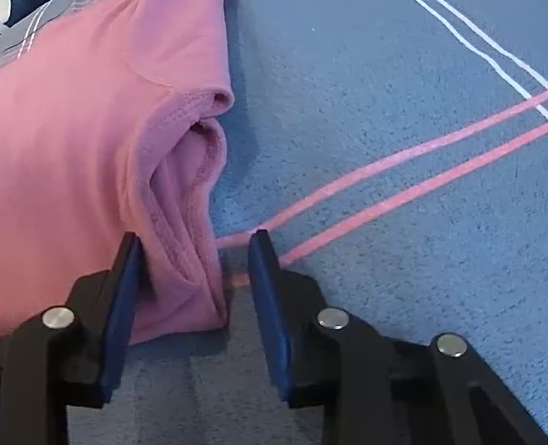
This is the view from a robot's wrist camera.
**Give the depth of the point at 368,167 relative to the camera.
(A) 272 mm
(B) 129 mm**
B

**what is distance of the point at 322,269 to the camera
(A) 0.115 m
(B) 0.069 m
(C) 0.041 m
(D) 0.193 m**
A

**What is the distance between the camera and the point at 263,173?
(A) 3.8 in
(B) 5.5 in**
B

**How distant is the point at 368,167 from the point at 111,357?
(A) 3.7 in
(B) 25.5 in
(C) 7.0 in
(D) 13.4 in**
A

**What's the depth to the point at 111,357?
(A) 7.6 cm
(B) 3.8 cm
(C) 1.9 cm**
A

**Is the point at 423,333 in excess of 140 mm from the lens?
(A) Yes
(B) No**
B

